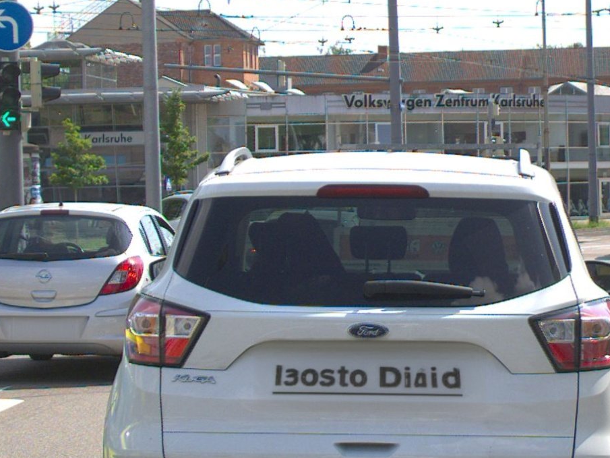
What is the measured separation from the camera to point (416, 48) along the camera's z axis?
2977 inches

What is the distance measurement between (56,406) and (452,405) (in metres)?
10.1

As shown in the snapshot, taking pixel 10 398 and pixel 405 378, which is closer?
pixel 405 378

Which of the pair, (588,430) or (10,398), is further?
(10,398)

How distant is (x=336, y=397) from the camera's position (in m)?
7.03

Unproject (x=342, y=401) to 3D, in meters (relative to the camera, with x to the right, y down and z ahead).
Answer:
(0.11, 0.52, 7.07)

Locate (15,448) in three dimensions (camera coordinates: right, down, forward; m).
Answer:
(-1.72, 1.30, 13.85)

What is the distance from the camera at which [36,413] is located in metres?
16.3

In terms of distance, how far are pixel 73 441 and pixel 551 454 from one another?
7623 mm

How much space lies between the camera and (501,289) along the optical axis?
23.1ft

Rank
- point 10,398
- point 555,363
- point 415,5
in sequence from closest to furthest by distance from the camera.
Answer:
point 555,363
point 10,398
point 415,5

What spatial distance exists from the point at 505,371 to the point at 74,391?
11487 millimetres

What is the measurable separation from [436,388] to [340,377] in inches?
13.0

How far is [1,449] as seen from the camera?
1394 centimetres

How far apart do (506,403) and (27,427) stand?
862 centimetres

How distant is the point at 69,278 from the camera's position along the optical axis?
1860cm

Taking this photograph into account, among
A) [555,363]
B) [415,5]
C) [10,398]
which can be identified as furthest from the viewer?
[415,5]

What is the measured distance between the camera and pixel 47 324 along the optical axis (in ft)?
60.6

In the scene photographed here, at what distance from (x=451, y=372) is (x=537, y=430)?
312 millimetres

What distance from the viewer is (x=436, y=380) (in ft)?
23.0

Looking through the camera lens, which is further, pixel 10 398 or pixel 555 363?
pixel 10 398

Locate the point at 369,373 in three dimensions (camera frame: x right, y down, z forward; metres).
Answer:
(0.20, 0.44, 7.03)

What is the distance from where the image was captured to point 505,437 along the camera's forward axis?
6977 millimetres
